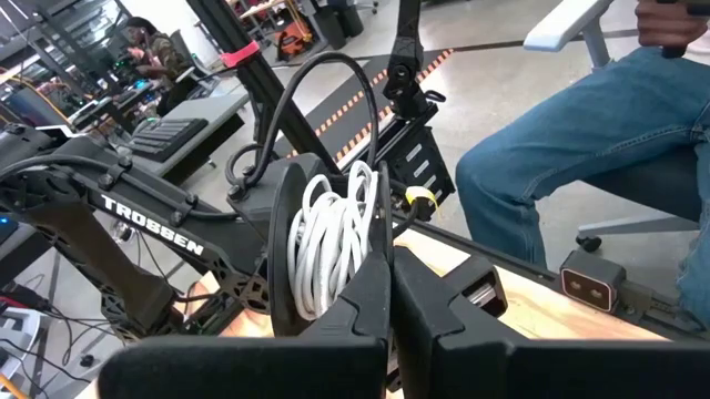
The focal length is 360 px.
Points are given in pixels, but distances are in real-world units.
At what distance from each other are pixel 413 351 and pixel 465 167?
2.203 feet

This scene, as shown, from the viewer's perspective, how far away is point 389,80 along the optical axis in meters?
0.711

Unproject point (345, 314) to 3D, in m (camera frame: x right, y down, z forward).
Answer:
(-0.002, 0.020, 0.064)

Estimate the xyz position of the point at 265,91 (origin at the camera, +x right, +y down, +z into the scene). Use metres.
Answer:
(-0.139, -0.168, 0.539)

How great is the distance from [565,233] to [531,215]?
0.705 metres

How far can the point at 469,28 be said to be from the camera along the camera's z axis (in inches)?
117.51

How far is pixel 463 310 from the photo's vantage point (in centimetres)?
6.6

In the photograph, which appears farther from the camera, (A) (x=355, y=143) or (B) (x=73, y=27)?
(B) (x=73, y=27)

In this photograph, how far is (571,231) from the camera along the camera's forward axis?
48.87 inches

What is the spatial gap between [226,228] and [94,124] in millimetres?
3422

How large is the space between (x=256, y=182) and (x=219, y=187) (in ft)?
9.618

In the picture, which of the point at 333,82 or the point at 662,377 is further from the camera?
the point at 333,82

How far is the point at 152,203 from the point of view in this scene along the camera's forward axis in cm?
30.5

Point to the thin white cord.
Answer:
[331, 239]

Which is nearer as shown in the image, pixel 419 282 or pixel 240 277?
pixel 419 282

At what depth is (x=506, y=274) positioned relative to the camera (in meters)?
0.421

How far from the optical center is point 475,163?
2.285 ft

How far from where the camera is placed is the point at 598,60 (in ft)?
2.757
